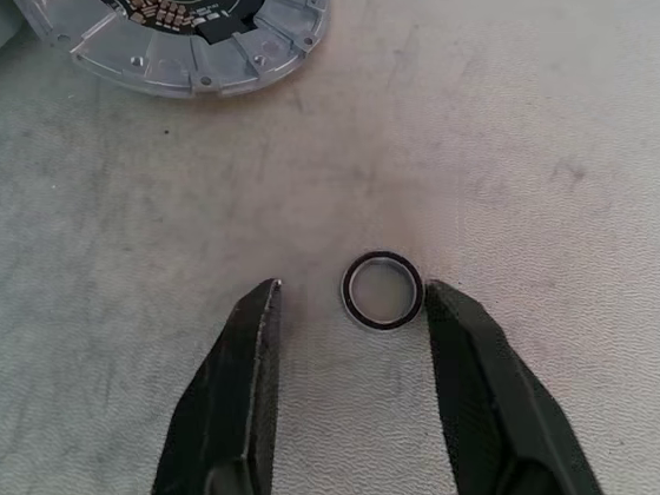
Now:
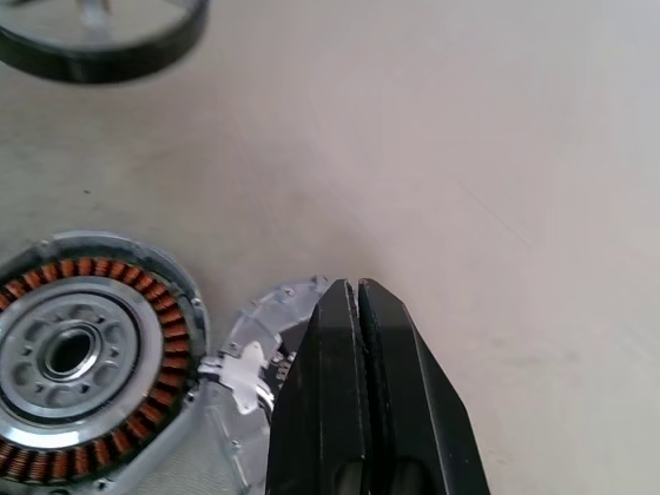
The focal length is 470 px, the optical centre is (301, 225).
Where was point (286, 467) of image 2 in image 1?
on the gripper
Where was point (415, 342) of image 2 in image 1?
on the gripper
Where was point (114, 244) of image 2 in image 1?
out of view
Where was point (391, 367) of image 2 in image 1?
on the gripper
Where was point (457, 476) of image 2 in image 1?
on the gripper
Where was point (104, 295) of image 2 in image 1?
out of view
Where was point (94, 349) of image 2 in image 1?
out of view
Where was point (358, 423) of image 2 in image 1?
on the gripper
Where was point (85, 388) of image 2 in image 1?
out of view
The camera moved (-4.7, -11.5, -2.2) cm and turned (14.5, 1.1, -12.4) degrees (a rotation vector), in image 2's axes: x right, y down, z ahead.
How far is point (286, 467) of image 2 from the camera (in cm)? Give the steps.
Same point in image 1: it moves with the camera, so can't triangulate
Estimated depth ≈ 6.0 cm
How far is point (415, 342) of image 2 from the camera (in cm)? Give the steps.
Same point in image 1: it moves with the camera, so can't triangulate
Estimated depth ≈ 7.4 cm
